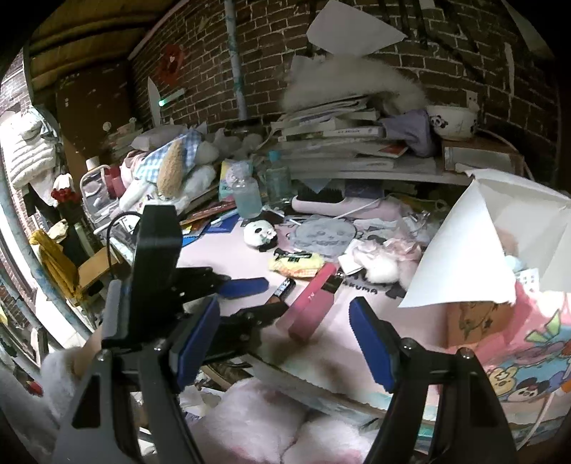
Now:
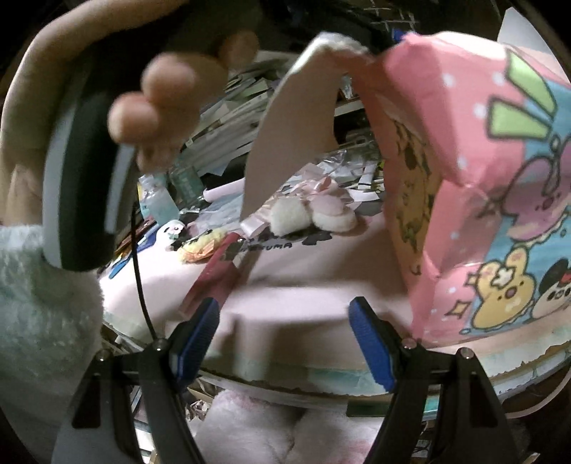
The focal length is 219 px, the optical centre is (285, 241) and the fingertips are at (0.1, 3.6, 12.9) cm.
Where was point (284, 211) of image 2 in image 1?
[383, 265]
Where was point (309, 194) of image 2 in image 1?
[399, 253]
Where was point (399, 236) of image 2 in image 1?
[457, 321]
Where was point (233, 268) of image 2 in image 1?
[332, 300]
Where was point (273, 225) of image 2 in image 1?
[371, 274]
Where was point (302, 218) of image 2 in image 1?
[393, 275]
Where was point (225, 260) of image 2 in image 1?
[326, 291]
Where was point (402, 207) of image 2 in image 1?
[467, 305]
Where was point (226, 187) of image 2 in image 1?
[318, 205]
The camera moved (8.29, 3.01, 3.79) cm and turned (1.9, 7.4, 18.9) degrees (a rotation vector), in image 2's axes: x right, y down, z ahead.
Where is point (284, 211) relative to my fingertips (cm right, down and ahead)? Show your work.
Same point in image 1: (383, 265)
Lens distortion: too large to triangulate
Depth ≈ 19.7 cm
Right of the camera = (x − centre x) × depth / focal length = (284 − 285) × 19.7 / 219 = -0.1 cm
Down from the camera = (y − centre y) × depth / focal length = (211 − 241) × 19.7 / 219 = -2.7 cm
From the fingertips = (right, down, depth) − fingertips = (-0.1, -2.7, 19.7) − (0.1, 3.6, 12.9) = (-0.2, -6.3, 6.8) cm
Between the fingers? no
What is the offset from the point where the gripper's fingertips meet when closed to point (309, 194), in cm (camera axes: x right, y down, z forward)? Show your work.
Same point in image 1: (399, 253)
Lens distortion: too large to triangulate
Depth ≈ 21.4 cm
Right of the camera = (x − centre x) × depth / focal length = (309 − 285) × 21.4 / 219 = 2.3 cm
Down from the camera = (y − centre y) × depth / focal length = (194 − 241) × 21.4 / 219 = -4.6 cm
From the fingertips = (right, down, depth) − fingertips = (2.3, -4.6, 21.4) − (0.1, 3.6, 12.9) = (2.2, -8.2, 8.5) cm
Between the fingers? no
